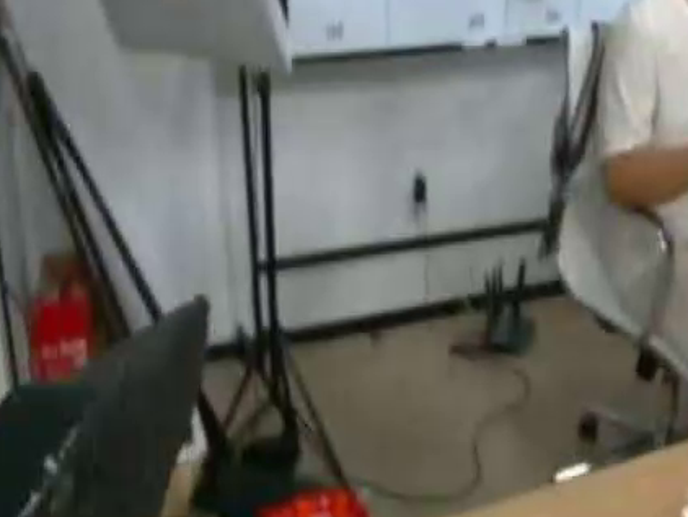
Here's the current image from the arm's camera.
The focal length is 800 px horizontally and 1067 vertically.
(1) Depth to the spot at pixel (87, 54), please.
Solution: Roughly 2649 mm.
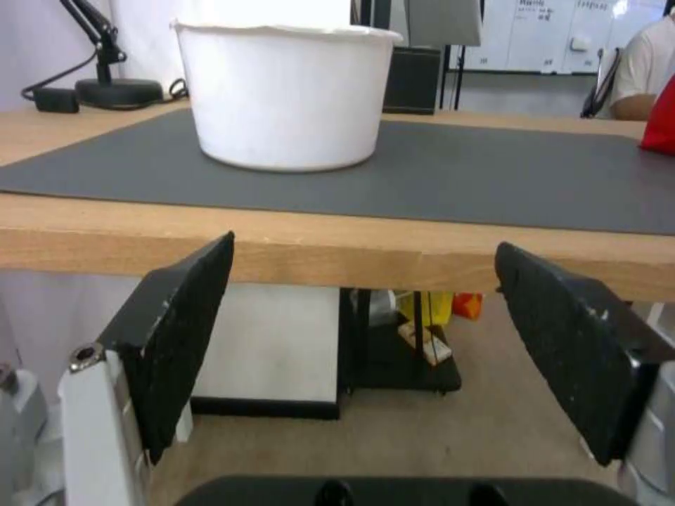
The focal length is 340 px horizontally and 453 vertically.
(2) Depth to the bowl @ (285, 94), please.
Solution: Roughly 286 mm.
